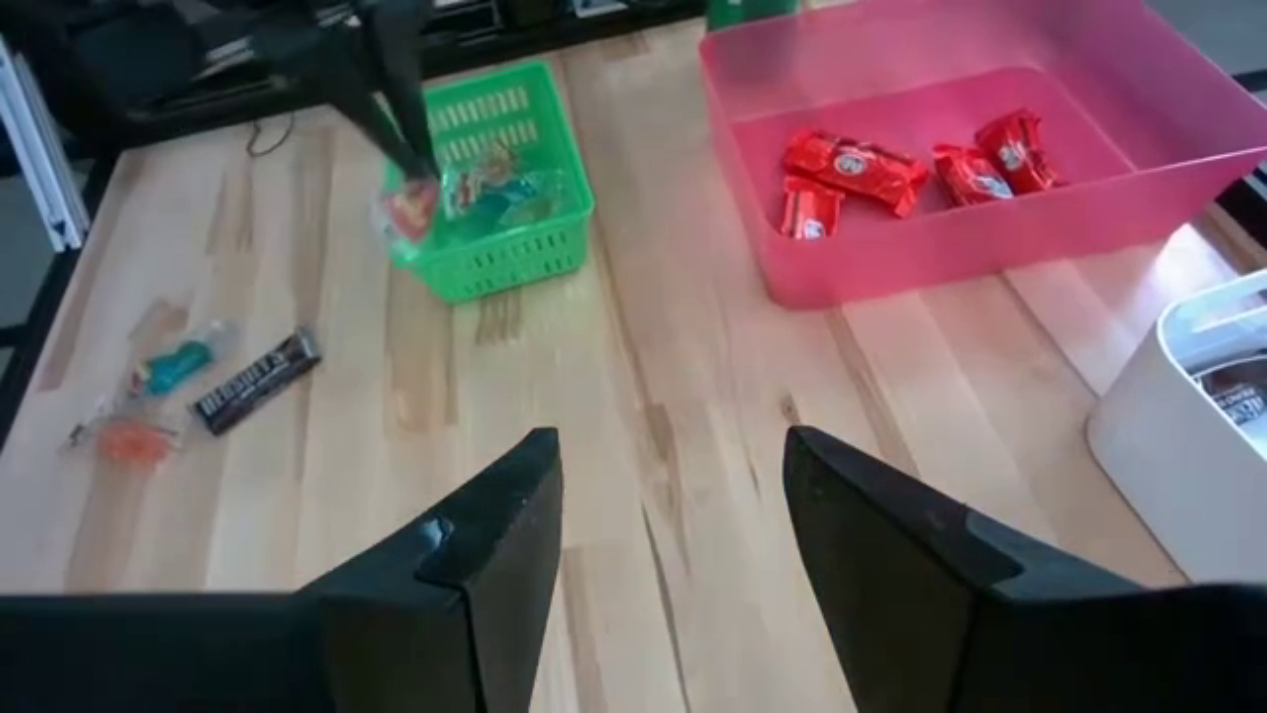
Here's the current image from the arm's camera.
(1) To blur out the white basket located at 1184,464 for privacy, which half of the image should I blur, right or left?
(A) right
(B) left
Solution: A
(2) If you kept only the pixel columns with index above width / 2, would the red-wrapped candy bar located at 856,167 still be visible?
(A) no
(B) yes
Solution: B
